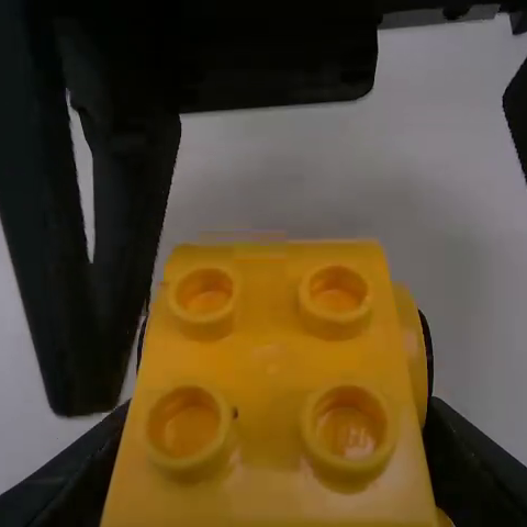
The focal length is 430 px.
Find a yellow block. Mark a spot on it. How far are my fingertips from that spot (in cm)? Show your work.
Where the fingertips would meet: at (280, 423), depth ≈ 9.5 cm
Yellow block: at (277, 414), depth ≈ 4.9 cm
Ahead = object depth − fingertip depth = 4.9 − 9.5 = -4.6 cm
Right of the fingertips ≈ -0.1 cm
Down from the fingertips ≈ -1.8 cm
Straight-line distance = √(ahead² + right² + down²) = √((-4.6)² + (-0.1)² + (-1.8)²) = 4.9 cm
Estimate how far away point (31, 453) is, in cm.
10.2
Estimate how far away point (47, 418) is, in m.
0.107
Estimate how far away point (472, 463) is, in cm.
6.5
